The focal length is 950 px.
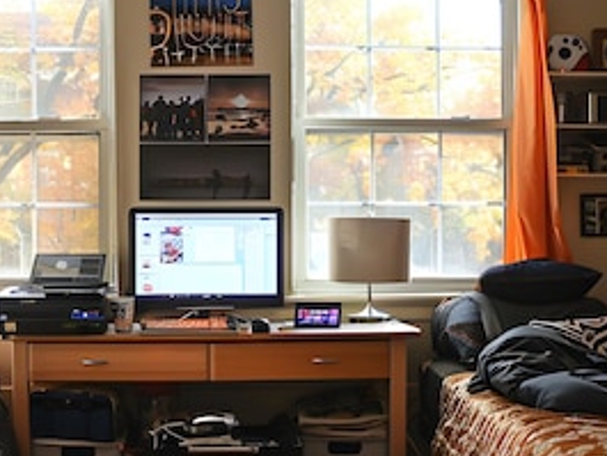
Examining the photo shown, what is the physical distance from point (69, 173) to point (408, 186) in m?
1.33

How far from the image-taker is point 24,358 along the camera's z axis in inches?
122

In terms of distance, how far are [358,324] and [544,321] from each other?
2.07 feet

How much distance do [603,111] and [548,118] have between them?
22 centimetres

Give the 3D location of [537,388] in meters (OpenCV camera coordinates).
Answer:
(0.64, 0.44, 2.67)

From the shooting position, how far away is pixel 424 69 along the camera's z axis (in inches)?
151

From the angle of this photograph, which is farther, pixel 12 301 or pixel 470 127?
pixel 470 127

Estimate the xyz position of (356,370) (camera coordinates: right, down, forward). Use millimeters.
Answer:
(176, 482, 3239)

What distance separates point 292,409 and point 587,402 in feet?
4.34

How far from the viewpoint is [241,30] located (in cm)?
362

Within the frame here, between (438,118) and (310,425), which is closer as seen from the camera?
(310,425)

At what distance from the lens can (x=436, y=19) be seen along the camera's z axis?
3.84 meters

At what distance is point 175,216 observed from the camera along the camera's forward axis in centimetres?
349

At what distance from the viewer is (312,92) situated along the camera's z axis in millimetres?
3755

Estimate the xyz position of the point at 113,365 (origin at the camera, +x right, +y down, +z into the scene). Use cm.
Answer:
(-64, 46, 313)

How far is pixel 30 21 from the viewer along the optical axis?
365 centimetres

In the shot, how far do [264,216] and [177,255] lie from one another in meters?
0.35

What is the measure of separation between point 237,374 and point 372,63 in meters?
1.38

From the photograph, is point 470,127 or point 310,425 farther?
point 470,127

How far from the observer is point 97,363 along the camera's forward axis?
10.2 feet

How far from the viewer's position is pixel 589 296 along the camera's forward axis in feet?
12.2
